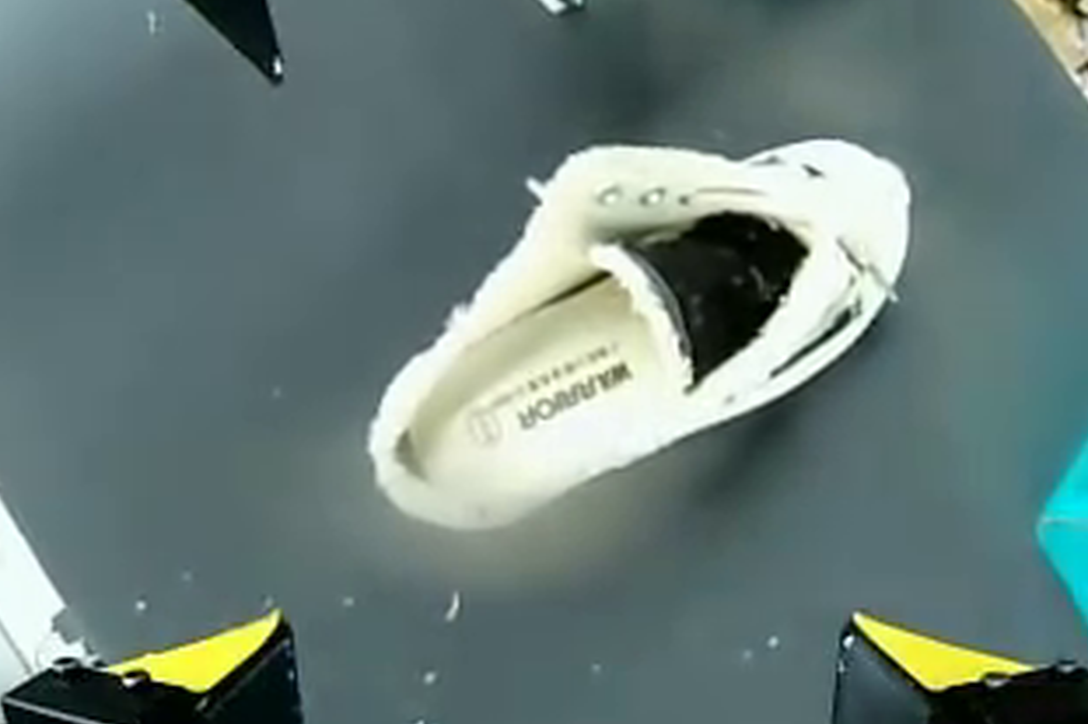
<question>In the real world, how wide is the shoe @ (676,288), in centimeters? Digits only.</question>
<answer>10</answer>
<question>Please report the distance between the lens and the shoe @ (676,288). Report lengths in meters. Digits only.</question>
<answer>0.25</answer>
